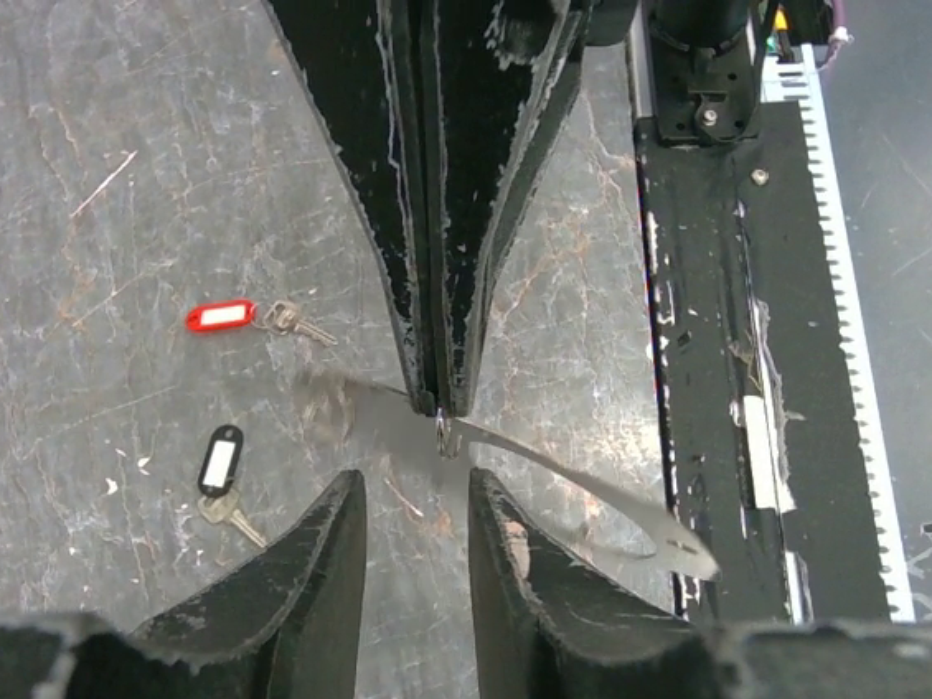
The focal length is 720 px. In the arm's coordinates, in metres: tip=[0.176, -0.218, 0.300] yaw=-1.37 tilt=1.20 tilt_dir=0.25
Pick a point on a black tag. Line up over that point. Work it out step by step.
Black tag: at (223, 460)
Going straight down, the gripper lands at: (480, 578)
Gap right in the picture ≈ -0.160 m
Gap up in the picture ≈ 0.075 m
Picture right, in the arm's axes = (cos(yaw), sin(yaw)) = (cos(-1.37), sin(-1.37)) = (0.199, -0.980)
Picture up, in the arm's axes = (-sin(yaw), cos(yaw)) = (0.980, 0.199)
Move = gap right × picture right + gap up × picture up = -0.160 × (0.199, -0.980) + 0.075 × (0.980, 0.199) = (0.042, 0.172) m
New position = tip + move = (0.176, -0.218) + (0.042, 0.172) = (0.218, -0.046) m
Length of the move = √(0.042² + 0.172²) = 0.177 m
Lined up to begin with (within 0.02 m)? 0.177 ≥ 0.02, so no
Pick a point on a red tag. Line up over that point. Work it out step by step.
Red tag: at (223, 315)
Going straight down, the gripper lands at: (480, 578)
Gap right in the picture ≈ -0.167 m
Gap up in the picture ≈ 0.176 m
Picture right, in the arm's axes = (cos(yaw), sin(yaw)) = (cos(-1.37), sin(-1.37)) = (0.199, -0.980)
Picture up, in the arm's axes = (-sin(yaw), cos(yaw)) = (0.980, 0.199)
Move = gap right × picture right + gap up × picture up = -0.167 × (0.199, -0.980) + 0.176 × (0.980, 0.199) = (0.139, 0.199) m
New position = tip + move = (0.176, -0.218) + (0.139, 0.199) = (0.315, -0.019) m
Length of the move = √(0.139² + 0.199²) = 0.243 m
Lined up to begin with (within 0.02 m)? 0.243 ≥ 0.02, so no
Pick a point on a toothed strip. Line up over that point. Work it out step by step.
Toothed strip: at (845, 300)
Going straight down, the gripper lands at: (480, 578)
Gap right in the picture ≈ 0.239 m
Gap up in the picture ≈ 0.169 m
Picture right, in the arm's axes = (cos(yaw), sin(yaw)) = (cos(-1.37), sin(-1.37)) = (0.199, -0.980)
Picture up, in the arm's axes = (-sin(yaw), cos(yaw)) = (0.980, 0.199)
Move = gap right × picture right + gap up × picture up = 0.239 × (0.199, -0.980) + 0.169 × (0.980, 0.199) = (0.213, -0.201) m
New position = tip + move = (0.176, -0.218) + (0.213, -0.201) = (0.389, -0.419) m
Length of the move = √(0.213² + (-0.201)²) = 0.293 m
Lined up to begin with (within 0.02 m)? 0.293 ≥ 0.02, so no
